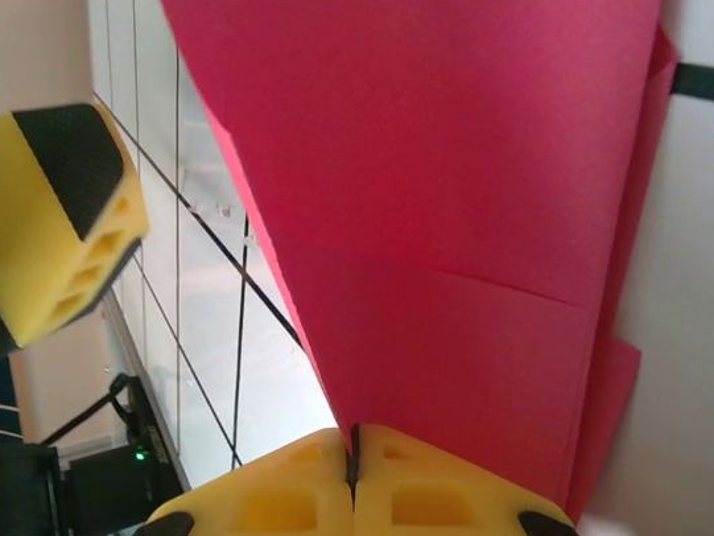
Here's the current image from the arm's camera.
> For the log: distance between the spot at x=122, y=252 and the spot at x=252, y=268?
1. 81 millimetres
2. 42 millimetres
1
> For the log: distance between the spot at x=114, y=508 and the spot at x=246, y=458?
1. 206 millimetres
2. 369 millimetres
1
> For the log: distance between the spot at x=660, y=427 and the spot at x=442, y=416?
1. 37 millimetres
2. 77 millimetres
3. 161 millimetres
1
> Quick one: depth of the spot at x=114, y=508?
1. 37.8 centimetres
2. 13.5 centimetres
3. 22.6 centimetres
1
